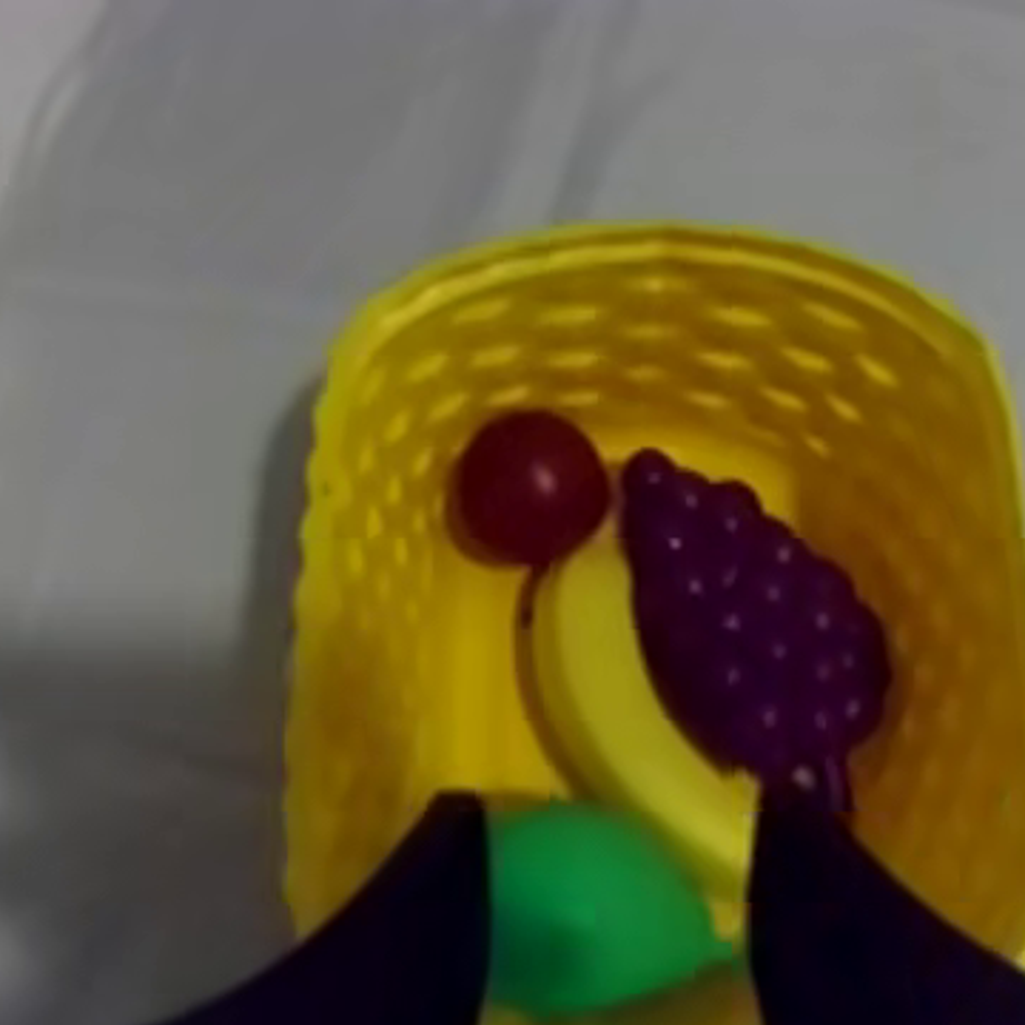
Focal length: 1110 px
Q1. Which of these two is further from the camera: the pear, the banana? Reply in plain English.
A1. the banana

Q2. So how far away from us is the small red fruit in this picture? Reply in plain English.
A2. Close to 36.0 centimetres.

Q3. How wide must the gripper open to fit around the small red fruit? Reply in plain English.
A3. The small red fruit: about 5.1 centimetres.

